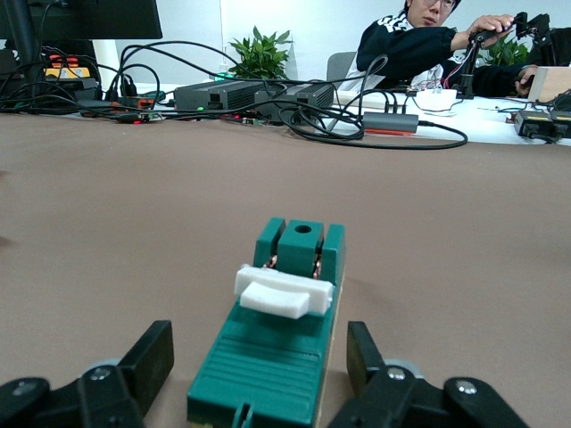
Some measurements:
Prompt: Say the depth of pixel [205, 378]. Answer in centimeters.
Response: About 11.8 centimeters.

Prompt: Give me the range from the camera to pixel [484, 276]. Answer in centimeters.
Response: About 22.4 centimeters.

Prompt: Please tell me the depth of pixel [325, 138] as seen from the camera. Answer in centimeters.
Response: About 52.4 centimeters.

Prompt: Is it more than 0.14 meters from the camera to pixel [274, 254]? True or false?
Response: True.

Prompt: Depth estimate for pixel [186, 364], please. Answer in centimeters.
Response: About 16.2 centimeters.

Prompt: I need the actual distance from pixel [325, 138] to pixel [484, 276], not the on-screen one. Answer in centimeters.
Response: About 34.7 centimeters.

